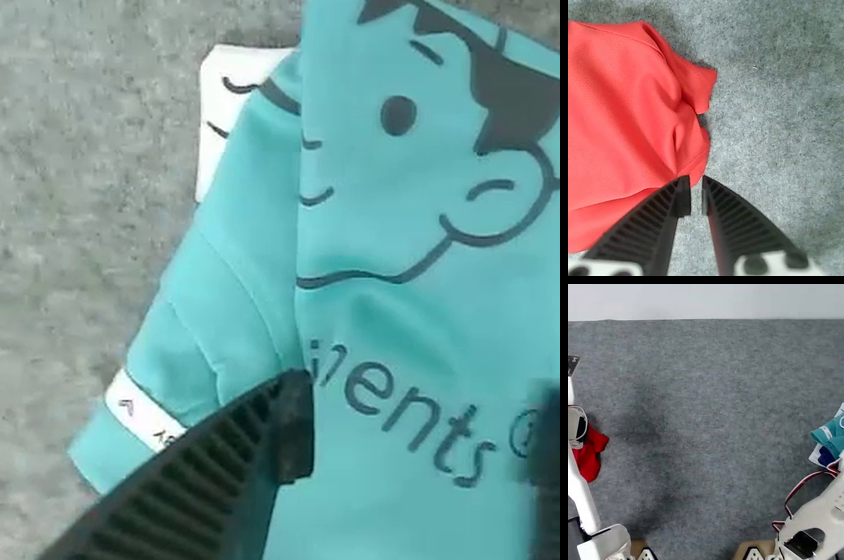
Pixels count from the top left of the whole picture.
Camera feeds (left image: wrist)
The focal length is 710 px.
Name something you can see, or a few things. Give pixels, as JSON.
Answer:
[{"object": "teal shirt", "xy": [507, 292]}]

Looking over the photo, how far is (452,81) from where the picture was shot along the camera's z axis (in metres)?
0.170

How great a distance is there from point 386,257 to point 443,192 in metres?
0.022

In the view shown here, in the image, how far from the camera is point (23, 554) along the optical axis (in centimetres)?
26.1

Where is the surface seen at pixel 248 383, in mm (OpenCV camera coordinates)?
(-8, 28, 195)

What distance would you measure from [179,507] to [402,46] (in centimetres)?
12.5

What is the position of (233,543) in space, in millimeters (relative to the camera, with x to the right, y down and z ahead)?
(-6, 34, 92)

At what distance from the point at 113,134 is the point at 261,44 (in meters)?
0.055

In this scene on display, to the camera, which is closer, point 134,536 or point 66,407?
point 134,536

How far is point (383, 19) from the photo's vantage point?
17.5cm

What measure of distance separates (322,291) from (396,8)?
7.3cm

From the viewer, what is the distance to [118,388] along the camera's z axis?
0.208 meters

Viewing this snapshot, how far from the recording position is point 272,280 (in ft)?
0.633

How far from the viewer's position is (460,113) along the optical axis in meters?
0.170

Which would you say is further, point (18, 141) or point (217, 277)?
point (18, 141)

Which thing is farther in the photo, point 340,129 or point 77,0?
point 77,0

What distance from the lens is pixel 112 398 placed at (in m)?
0.207

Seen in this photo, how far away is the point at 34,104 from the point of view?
237 millimetres
